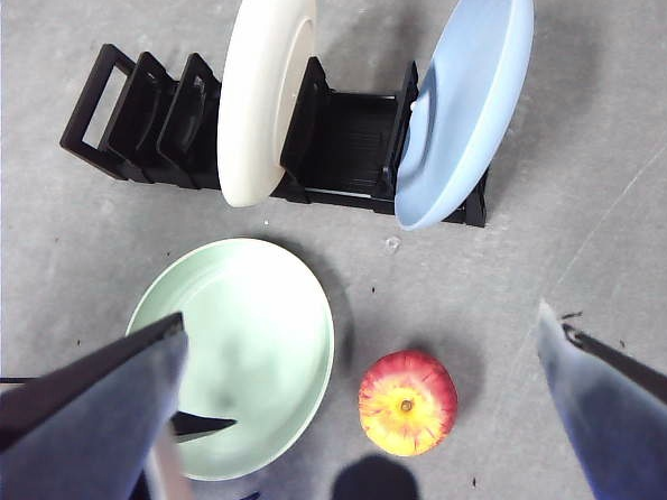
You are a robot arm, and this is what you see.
offset from gripper axis to the apple seen at (409, 403):
3 cm right, 16 cm down.
camera depth of the apple seen at (409, 403):
34 cm.
